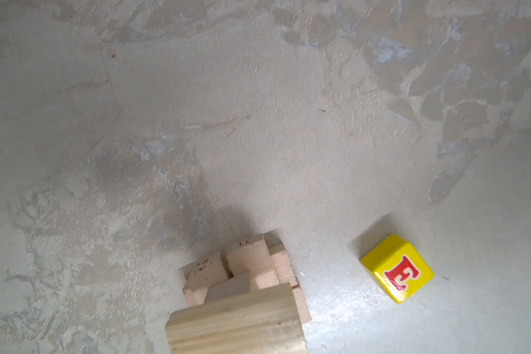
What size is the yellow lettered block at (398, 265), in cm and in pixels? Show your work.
Actual size ≈ 2.9 cm
Endpoints: (379, 282), (417, 251)
Size in pixels = √((417 − 379)² + (282 − 251)²) = 49 px
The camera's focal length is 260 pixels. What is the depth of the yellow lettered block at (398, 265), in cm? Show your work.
Depth = focal length × actual size ÷ size in pixels = 260 × 2.9 ÷ 49 = 15.4 cm
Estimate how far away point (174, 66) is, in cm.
16.9
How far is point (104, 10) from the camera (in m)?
0.166
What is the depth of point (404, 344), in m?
0.189
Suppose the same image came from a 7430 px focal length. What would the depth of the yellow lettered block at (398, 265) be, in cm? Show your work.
Depth = focal length × actual size ÷ size in pixels = 7430 × 2.9 ÷ 49 = 439.7 cm
